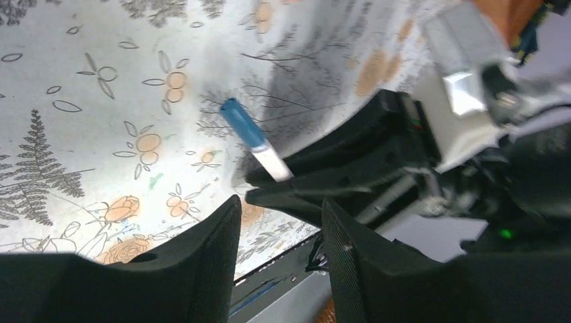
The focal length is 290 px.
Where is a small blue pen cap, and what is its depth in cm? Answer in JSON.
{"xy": [232, 112], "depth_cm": 15.2}
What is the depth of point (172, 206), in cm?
19.2
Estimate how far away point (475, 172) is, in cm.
19.6
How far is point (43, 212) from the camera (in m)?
0.14
